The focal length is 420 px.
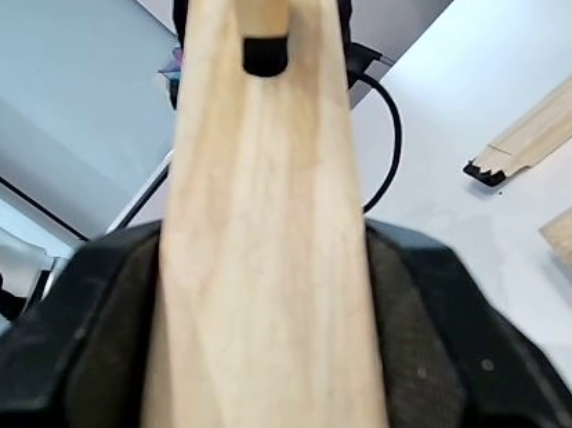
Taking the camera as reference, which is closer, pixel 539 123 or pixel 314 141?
pixel 314 141

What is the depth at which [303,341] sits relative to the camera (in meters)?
0.074

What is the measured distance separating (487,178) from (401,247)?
27.7 centimetres

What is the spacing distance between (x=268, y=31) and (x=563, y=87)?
31.3 centimetres

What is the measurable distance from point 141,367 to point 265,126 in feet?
0.183

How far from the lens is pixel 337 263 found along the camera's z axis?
3.18 inches

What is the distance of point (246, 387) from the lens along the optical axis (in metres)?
0.070

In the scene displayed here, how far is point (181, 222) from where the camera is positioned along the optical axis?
3.26 inches

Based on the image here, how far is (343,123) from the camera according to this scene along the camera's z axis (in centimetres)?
9.5

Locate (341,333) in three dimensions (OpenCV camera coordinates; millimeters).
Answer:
(10, 21, 75)

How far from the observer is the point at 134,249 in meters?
0.071

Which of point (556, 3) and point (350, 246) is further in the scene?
point (556, 3)

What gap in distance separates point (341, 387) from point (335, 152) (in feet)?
0.155

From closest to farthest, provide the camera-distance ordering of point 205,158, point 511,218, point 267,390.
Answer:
point 267,390
point 205,158
point 511,218

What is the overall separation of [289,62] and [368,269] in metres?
0.053

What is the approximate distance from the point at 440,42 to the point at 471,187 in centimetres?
39.5

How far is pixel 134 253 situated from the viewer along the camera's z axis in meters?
0.070

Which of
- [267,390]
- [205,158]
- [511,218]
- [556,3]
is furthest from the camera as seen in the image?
[556,3]

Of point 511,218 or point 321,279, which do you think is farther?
point 511,218

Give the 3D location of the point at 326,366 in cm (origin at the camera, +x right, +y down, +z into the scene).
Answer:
(0.7, 2.6, 7.2)

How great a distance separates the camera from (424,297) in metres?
0.063

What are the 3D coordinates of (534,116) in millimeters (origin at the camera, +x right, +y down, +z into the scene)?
(182, -72, 329)

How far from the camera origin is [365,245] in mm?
84
